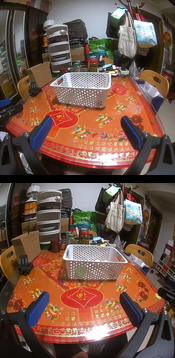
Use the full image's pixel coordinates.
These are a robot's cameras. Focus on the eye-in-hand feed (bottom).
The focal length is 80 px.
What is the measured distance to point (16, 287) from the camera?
31.4cm

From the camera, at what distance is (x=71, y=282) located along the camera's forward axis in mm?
408

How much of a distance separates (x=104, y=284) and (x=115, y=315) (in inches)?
6.85

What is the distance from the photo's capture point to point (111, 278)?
42.6 cm

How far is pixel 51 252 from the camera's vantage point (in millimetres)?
666

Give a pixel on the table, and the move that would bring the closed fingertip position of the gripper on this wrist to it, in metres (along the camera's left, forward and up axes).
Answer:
[134, 290], offset (-0.255, 0.257, -0.078)

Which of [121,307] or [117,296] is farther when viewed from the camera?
[117,296]

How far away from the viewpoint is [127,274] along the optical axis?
50.1 centimetres

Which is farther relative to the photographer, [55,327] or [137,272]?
[137,272]

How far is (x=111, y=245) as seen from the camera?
35.41 inches

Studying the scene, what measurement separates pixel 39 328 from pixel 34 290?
0.633ft

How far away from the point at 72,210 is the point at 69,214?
12.87 inches

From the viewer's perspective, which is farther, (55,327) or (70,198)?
(70,198)

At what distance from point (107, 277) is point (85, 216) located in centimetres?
109.1

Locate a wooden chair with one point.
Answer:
(7, 262)

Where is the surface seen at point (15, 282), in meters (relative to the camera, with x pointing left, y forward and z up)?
(0.411, 0.338, -0.071)

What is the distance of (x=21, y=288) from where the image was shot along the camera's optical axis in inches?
12.45

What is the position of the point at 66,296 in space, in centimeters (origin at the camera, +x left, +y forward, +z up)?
(8.9, 33.4, -11.2)

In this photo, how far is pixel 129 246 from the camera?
0.896 m

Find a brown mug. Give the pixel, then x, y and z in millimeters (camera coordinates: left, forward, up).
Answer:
[54, 245], at (268, 631, 210)
